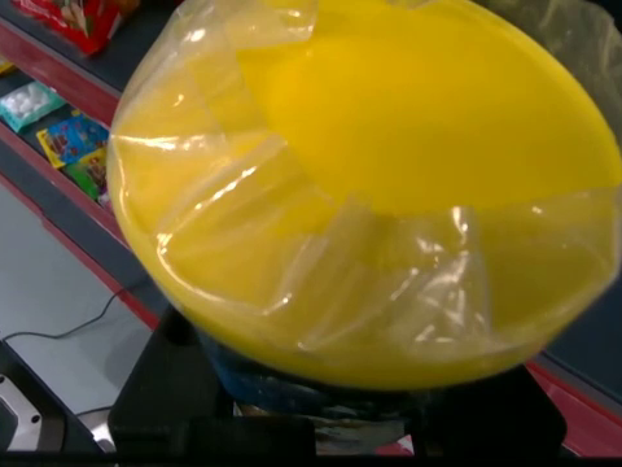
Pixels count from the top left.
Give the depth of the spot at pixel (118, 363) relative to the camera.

Roughly 117.4 cm

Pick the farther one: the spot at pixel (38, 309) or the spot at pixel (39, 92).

The spot at pixel (38, 309)

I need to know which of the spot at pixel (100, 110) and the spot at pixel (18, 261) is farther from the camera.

The spot at pixel (18, 261)

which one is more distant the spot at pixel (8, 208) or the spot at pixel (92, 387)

The spot at pixel (8, 208)

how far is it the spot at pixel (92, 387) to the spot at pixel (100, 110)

Roughly 97.4 cm

